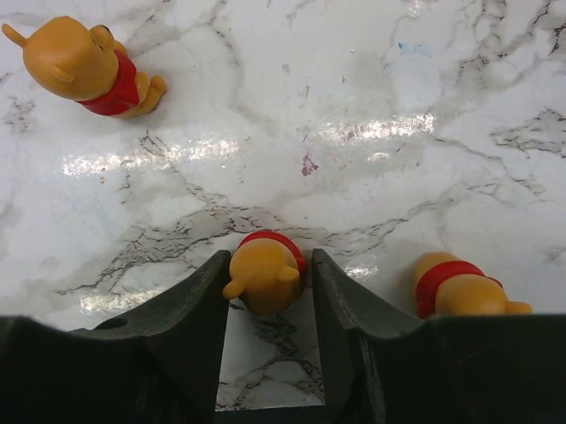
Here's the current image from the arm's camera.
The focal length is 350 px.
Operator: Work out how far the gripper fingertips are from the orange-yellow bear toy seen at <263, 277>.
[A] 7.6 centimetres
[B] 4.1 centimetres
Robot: [B] 4.1 centimetres
